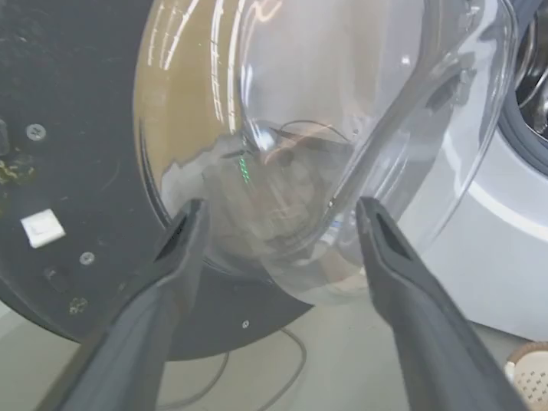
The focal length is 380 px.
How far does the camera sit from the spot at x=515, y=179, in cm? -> 50.3
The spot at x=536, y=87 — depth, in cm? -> 73.6
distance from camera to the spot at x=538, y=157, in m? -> 0.475
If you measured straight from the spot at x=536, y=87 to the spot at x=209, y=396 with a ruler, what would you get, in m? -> 0.861
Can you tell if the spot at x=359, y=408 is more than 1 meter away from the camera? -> No.
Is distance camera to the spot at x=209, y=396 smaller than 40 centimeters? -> No.
